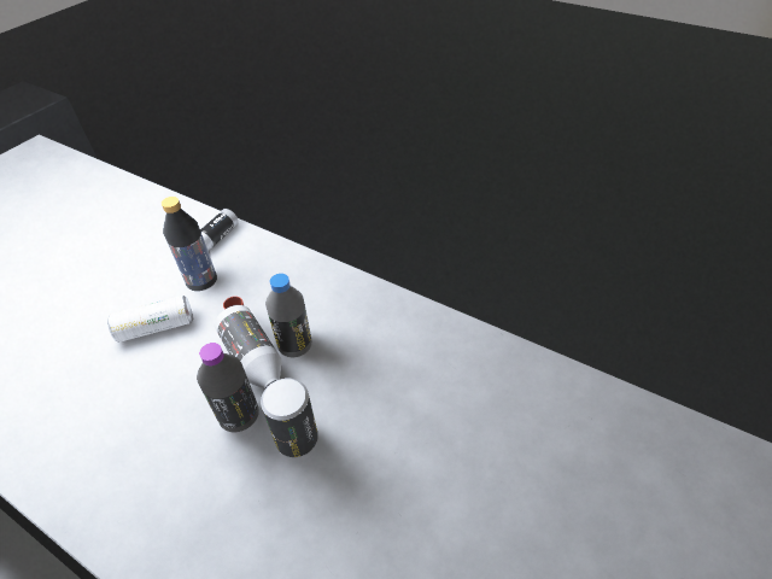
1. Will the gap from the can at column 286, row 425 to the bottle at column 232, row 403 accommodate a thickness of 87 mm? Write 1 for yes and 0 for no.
0
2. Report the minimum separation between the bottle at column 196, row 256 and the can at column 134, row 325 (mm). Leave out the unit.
44
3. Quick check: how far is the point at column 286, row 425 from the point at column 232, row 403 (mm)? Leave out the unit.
103
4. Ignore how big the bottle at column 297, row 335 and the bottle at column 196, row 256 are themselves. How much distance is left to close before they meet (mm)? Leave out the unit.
199
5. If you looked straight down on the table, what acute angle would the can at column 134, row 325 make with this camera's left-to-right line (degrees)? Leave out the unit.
20
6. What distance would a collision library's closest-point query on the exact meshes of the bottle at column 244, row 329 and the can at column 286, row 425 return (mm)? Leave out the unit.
37
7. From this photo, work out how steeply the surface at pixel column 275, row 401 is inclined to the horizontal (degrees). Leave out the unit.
0
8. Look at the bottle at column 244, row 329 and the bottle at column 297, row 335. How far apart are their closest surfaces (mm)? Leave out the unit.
9
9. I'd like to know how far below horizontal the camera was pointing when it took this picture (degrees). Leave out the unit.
47
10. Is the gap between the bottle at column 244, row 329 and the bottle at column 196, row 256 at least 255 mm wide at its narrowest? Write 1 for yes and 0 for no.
0
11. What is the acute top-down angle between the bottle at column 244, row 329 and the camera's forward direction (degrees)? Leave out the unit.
33
